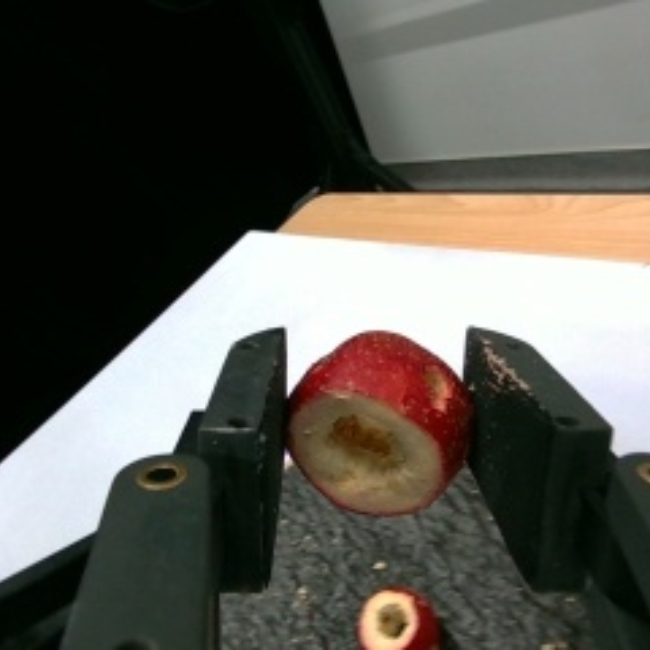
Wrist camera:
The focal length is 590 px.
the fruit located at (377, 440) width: 1.1 in
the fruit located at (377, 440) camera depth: 3.6 in
